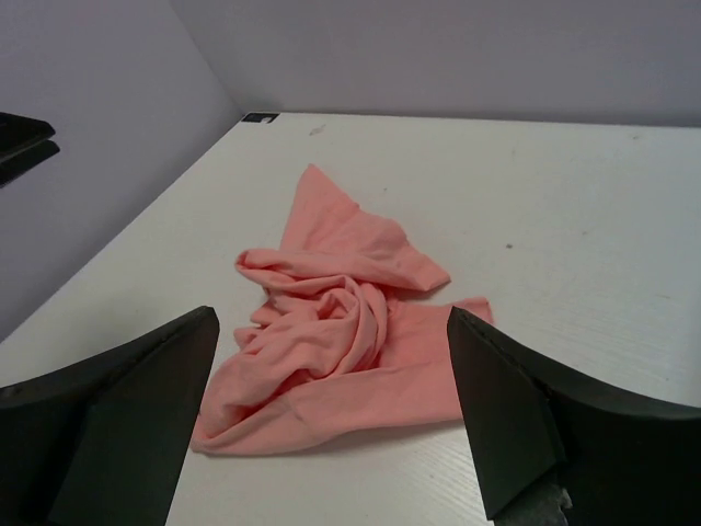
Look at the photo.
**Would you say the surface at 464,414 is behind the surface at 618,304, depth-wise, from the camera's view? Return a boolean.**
False

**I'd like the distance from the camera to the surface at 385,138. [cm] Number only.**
68.4

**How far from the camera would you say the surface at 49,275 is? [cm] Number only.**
79.2

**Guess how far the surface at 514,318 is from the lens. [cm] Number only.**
39.8

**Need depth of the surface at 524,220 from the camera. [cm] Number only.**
46.8

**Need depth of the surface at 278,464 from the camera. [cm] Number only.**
39.3

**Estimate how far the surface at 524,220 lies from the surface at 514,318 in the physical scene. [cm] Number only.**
12.7

